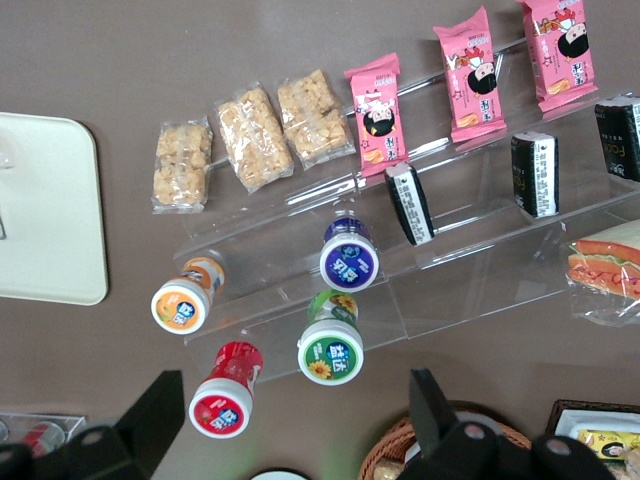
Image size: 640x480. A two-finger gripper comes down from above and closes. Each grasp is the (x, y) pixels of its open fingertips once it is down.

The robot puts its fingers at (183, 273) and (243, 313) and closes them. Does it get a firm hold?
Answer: No

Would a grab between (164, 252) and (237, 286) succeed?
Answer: No

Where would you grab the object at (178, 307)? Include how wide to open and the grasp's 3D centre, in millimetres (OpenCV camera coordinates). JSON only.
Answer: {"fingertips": [[161, 274], [218, 318]], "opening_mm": 76, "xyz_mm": [-143, 60, 410]}

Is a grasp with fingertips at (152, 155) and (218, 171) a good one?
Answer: Yes

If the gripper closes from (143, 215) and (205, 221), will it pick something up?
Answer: No

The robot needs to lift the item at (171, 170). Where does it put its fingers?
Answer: [[152, 166], [219, 168]]

